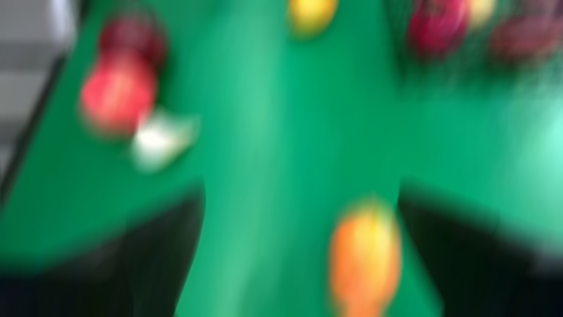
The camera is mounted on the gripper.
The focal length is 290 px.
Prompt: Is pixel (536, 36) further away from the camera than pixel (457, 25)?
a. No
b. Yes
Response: b. Yes

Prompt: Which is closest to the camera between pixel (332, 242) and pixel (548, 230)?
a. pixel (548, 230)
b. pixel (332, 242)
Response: b. pixel (332, 242)

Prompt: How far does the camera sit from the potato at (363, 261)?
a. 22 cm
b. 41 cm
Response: a. 22 cm

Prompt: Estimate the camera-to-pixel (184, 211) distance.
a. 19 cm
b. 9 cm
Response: b. 9 cm

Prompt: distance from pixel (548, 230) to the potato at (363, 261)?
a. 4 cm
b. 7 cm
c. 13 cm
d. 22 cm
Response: d. 22 cm

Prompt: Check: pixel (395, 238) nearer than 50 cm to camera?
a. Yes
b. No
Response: a. Yes

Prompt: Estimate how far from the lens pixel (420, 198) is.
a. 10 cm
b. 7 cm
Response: a. 10 cm

